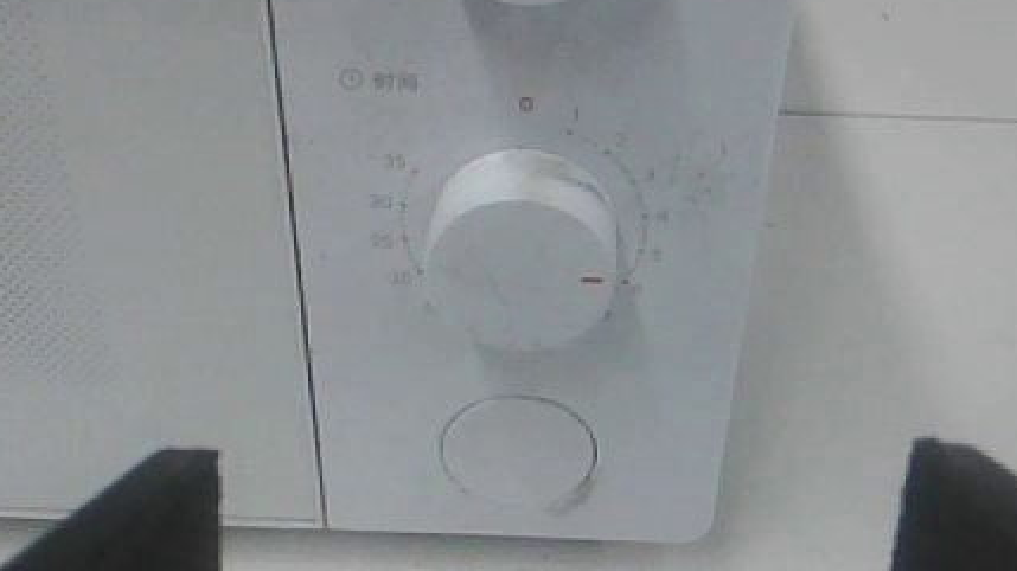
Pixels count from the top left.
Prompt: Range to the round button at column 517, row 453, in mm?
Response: 267mm

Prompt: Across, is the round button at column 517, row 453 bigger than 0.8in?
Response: yes

